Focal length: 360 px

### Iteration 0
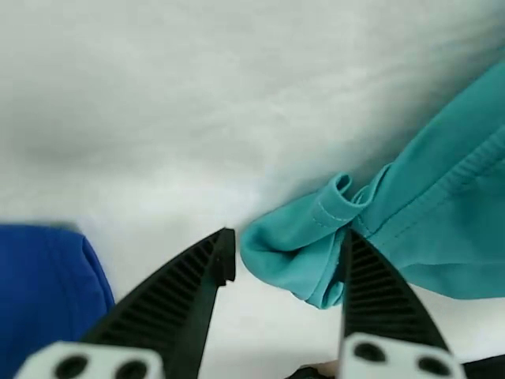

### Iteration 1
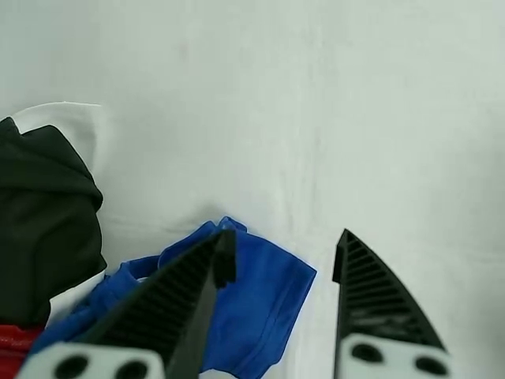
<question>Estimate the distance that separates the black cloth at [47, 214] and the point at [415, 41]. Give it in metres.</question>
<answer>0.294</answer>
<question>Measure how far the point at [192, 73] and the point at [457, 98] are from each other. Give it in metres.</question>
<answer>0.207</answer>
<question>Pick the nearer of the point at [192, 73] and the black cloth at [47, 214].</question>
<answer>black cloth at [47, 214]</answer>
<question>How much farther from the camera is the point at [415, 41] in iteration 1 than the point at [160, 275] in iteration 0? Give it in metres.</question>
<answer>0.169</answer>
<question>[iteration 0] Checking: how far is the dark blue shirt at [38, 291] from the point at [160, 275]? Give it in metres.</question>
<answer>0.102</answer>
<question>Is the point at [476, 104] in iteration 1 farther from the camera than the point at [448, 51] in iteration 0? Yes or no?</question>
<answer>yes</answer>
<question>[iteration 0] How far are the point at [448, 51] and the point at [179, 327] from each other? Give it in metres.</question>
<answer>0.127</answer>
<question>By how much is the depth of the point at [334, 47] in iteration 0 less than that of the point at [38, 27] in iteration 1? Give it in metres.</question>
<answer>0.204</answer>
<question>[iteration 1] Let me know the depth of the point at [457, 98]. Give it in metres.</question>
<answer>0.265</answer>
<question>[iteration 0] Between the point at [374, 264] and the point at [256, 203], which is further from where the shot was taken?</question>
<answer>point at [256, 203]</answer>
